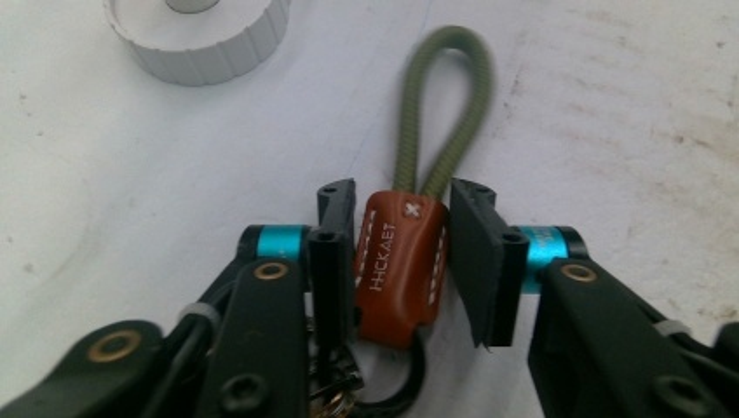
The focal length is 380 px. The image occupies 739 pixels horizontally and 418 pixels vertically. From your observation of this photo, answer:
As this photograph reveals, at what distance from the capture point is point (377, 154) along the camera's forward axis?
0.119m

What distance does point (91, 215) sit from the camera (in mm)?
113

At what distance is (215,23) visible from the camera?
0.120 meters

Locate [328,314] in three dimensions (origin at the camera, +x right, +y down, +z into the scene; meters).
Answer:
(-0.008, 0.021, 0.075)

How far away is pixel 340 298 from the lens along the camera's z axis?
0.074 m

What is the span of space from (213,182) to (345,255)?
0.064m

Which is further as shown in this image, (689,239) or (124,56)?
(124,56)

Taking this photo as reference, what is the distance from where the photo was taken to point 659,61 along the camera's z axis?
0.131m

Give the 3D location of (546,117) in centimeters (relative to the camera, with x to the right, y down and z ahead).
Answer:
(5.8, -3.0, 12.4)

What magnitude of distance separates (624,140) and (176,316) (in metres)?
0.145

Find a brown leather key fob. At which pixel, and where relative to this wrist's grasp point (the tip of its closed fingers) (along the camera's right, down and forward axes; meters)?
(396,262), offset (-0.003, 0.005, -0.024)

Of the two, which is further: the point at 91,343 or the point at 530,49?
the point at 530,49

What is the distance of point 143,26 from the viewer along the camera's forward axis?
0.119m

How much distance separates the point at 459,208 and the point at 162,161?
0.092 metres

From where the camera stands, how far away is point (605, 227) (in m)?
0.110

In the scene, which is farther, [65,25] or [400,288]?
[65,25]

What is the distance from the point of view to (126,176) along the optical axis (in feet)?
0.383
